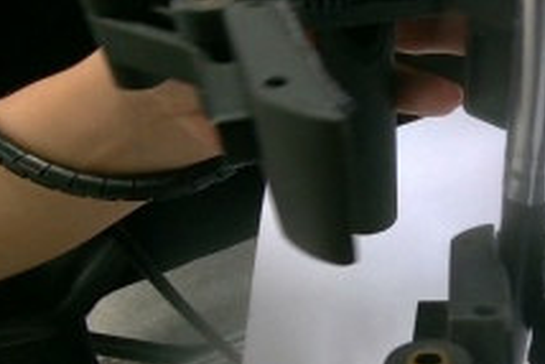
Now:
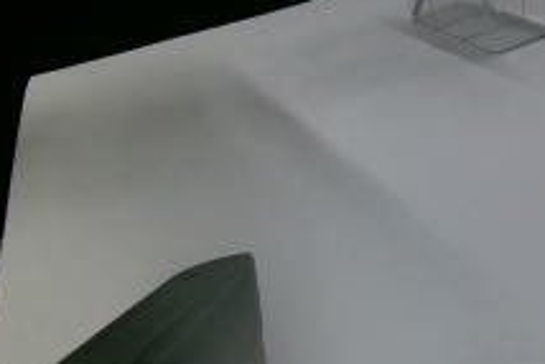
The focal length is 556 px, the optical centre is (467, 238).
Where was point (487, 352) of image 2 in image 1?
out of view
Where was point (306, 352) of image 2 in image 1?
out of view
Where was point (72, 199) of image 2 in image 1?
out of view
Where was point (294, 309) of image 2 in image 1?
out of view
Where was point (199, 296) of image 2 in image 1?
on the gripper
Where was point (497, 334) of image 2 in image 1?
out of view
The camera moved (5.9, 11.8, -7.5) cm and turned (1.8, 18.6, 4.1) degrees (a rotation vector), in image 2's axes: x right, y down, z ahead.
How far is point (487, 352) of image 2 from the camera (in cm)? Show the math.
In image 1: out of view, so can't triangulate
Estimated depth ≈ 18.9 cm
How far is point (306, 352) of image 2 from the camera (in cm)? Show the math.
In image 1: out of view, so can't triangulate
Estimated depth ≈ 20.1 cm
